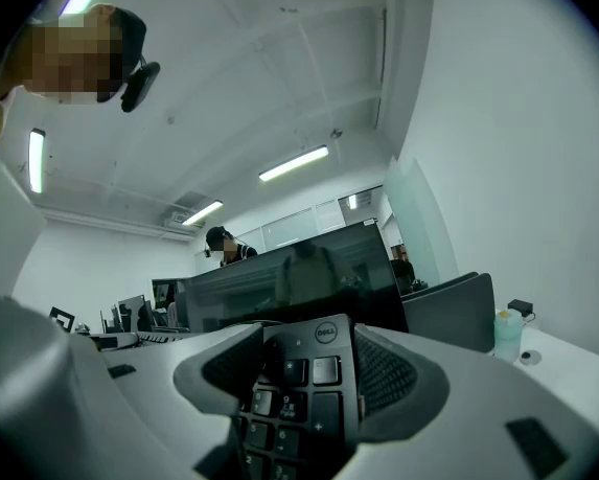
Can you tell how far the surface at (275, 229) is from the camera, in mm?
I'd estimate 3184 millimeters.

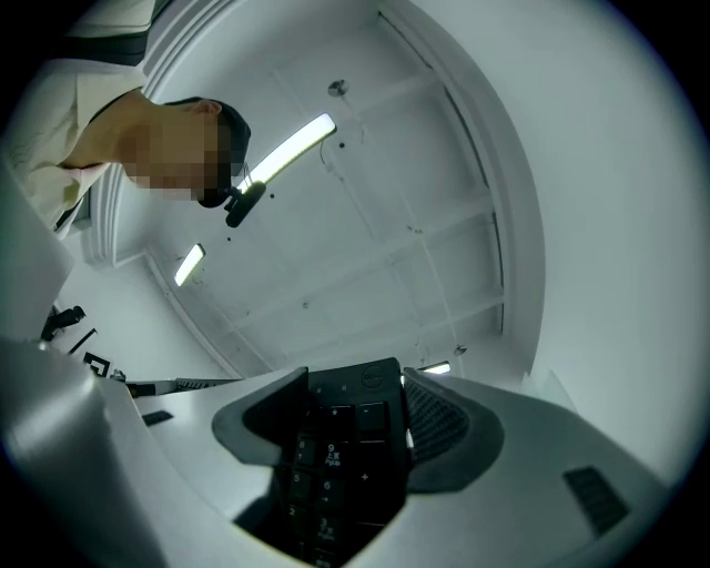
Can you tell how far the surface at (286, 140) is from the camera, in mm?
I'd estimate 1085 millimeters.

